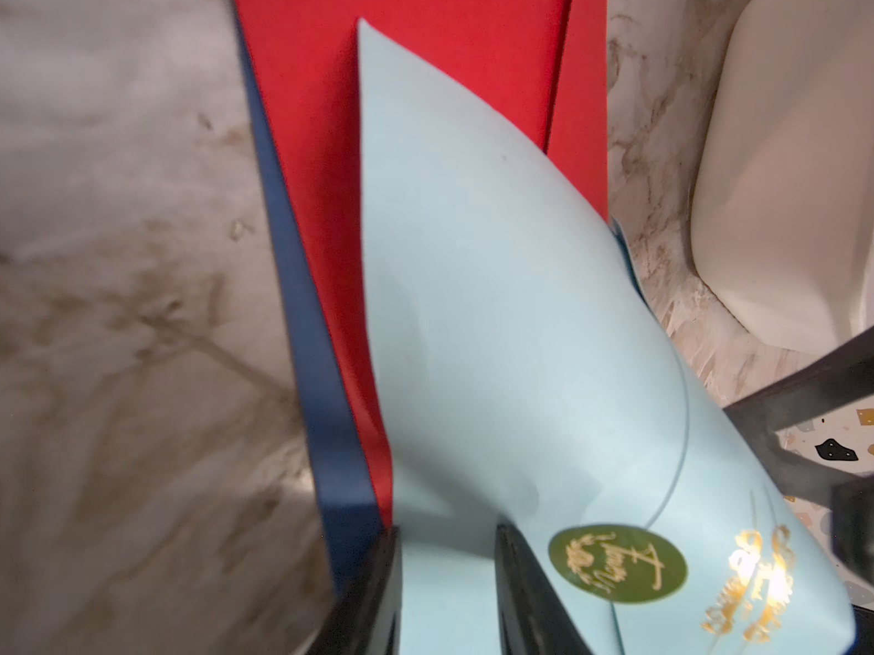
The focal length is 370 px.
The green seal is how far from the camera? Answer: Around 3.5 inches.
With respect to the gripper, is the green seal located on the left or on the right? Answer: Right.
